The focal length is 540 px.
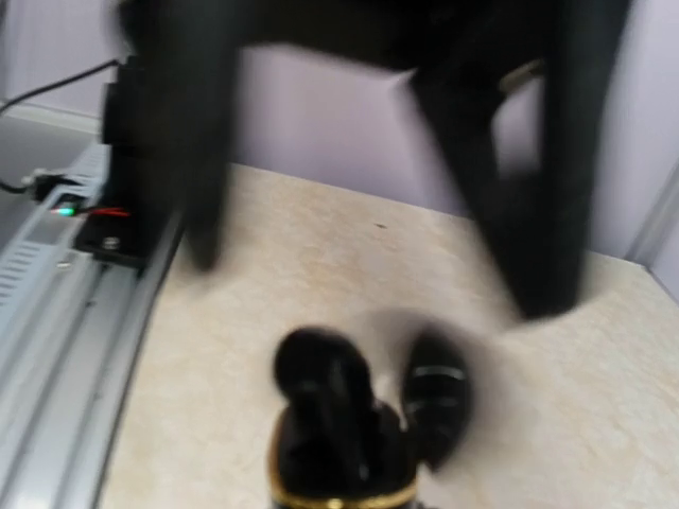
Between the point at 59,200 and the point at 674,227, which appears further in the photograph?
the point at 674,227

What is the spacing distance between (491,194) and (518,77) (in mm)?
33

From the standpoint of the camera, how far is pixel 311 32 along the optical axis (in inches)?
4.59

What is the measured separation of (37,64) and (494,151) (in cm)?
71.3

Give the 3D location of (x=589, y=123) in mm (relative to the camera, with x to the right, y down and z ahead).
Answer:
(37, -19, 73)

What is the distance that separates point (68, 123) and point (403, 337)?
494mm

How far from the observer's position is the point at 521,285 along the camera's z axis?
0.265 feet

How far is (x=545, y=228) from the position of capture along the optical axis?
7.8 centimetres

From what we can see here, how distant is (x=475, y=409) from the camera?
415 mm

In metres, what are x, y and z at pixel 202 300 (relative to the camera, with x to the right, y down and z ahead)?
(-0.107, 0.037, 0.431)

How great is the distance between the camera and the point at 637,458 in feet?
1.36

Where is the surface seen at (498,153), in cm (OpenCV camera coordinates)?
(3.2, -2.0, 10.4)

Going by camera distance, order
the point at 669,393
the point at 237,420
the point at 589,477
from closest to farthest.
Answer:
the point at 237,420 < the point at 589,477 < the point at 669,393

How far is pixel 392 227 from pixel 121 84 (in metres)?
0.36

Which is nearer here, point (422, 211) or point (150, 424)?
point (150, 424)

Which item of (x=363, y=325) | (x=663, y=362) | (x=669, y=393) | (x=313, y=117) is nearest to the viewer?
(x=363, y=325)

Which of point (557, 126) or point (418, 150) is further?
point (418, 150)

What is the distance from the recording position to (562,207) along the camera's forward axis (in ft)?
0.25

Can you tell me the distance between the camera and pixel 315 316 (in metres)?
0.46

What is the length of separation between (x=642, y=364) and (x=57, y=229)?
0.61 metres

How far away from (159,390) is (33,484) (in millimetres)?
103

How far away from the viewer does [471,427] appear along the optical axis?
395 millimetres

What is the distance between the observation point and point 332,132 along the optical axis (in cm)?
72.7
